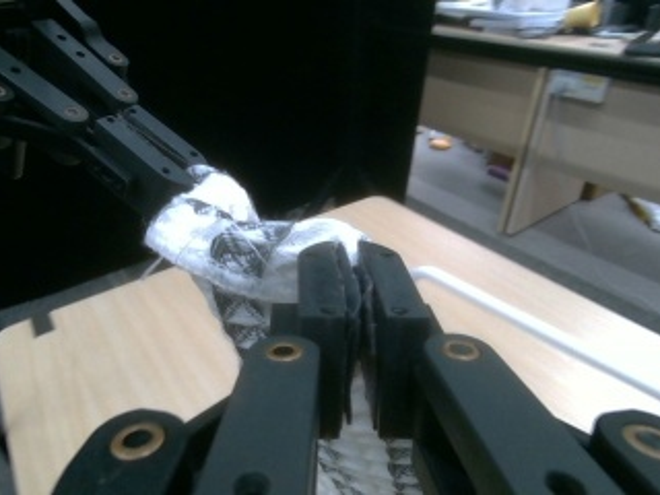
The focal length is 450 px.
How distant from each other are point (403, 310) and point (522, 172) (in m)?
1.798

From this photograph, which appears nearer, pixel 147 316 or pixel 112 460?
pixel 112 460

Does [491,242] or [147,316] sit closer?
[147,316]

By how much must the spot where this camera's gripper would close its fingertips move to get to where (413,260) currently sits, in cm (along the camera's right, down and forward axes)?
(11.1, 1.2, 50.8)

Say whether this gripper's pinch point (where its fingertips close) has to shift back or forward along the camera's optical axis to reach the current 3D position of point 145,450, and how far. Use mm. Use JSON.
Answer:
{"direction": "back", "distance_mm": 62}

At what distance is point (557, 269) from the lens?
5.469 feet

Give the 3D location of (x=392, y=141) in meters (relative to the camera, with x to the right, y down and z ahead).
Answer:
(0.207, -0.355, 1.514)

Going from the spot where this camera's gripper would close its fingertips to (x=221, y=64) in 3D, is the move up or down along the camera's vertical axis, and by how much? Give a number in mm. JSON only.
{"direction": "up", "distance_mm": 495}

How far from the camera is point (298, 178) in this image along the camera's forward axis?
155.8 cm

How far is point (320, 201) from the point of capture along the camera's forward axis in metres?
1.685

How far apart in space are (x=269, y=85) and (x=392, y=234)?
0.821 meters

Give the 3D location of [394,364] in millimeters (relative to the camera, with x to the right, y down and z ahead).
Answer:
(11, 20, 77)

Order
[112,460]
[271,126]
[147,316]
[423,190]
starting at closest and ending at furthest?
[112,460] < [147,316] < [271,126] < [423,190]

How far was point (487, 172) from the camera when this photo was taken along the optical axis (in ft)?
7.756

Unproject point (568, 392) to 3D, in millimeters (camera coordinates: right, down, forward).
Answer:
(226, 139, 440)

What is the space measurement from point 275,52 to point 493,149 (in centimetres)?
96.9

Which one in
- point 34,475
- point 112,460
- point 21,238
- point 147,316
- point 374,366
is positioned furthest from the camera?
point 21,238

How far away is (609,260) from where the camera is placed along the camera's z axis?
5.649 feet

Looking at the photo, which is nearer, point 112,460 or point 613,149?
point 112,460

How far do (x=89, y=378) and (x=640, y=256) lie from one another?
6.306 ft

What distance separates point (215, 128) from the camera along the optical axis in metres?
1.255

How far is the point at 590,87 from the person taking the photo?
4.805ft

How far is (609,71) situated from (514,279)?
890mm

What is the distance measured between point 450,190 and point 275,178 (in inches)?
41.11

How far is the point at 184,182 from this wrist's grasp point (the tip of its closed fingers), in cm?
6.6

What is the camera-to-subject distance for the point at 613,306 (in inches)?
59.40

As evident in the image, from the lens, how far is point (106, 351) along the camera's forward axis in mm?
459
